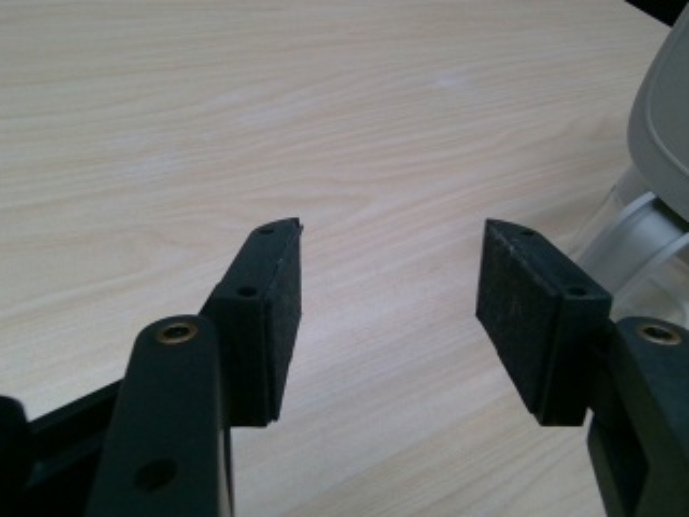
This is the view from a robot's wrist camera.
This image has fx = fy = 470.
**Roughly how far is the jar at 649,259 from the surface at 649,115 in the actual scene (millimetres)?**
49 millimetres.

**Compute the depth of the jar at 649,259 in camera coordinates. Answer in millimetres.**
159 millimetres.

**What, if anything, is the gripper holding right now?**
The gripper isn't holding anything.

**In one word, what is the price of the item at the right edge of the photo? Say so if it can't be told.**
Unknown

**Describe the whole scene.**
A black two-fingered gripper is open above a light surface with a wood-grain pattern. At the right edge, partly out of view, is a clear object with a grey rounded top. The space between the fingers is empty.

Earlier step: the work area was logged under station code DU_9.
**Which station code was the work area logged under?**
Station code DU_9

